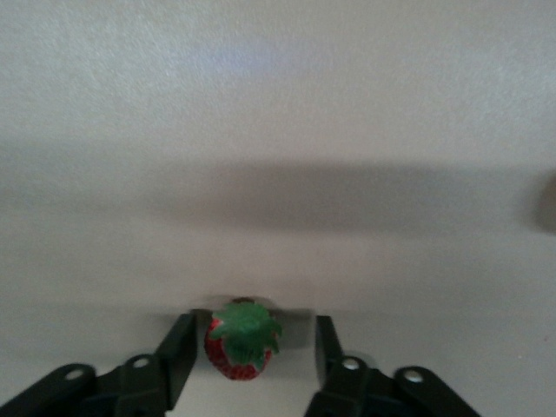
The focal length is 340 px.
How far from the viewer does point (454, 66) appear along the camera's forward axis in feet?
0.44

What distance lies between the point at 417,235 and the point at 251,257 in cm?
7.5

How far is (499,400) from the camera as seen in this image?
0.572 feet

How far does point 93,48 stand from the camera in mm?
127

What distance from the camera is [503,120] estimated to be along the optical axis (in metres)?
0.14

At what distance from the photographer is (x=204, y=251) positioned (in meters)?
0.15

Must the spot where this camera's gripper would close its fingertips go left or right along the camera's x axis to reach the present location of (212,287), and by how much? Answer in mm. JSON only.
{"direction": "left", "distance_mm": 20}

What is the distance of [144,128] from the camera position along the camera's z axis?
13.5cm

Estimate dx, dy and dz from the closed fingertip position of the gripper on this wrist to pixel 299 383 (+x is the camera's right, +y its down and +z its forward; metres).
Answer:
(0.020, 0.027, 0.003)

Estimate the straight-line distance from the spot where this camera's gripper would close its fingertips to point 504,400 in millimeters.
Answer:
135

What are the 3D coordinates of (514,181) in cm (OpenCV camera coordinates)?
(10.3, -1.3, 14.6)

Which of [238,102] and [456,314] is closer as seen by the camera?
[238,102]

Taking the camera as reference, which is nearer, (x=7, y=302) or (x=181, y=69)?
(x=181, y=69)

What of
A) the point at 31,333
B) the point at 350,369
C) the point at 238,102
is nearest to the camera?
the point at 350,369

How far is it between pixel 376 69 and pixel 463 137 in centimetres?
4.7

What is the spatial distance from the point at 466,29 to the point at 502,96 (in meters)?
0.03

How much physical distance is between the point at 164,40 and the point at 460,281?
0.539ft

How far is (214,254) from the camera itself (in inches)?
5.87

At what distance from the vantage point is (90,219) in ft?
0.47

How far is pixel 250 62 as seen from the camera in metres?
0.13

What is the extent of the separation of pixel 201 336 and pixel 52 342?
0.07 m

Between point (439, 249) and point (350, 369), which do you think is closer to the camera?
point (350, 369)

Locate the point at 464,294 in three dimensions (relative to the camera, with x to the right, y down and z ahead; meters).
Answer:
(0.088, 0.040, 0.159)

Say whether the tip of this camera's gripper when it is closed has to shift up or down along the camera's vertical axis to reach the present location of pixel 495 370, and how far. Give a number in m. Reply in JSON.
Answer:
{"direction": "down", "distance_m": 0.022}

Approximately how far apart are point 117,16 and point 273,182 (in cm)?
8.6

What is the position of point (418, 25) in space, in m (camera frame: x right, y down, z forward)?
(0.054, -0.071, 0.129)

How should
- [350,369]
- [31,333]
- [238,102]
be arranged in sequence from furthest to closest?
[31,333]
[238,102]
[350,369]
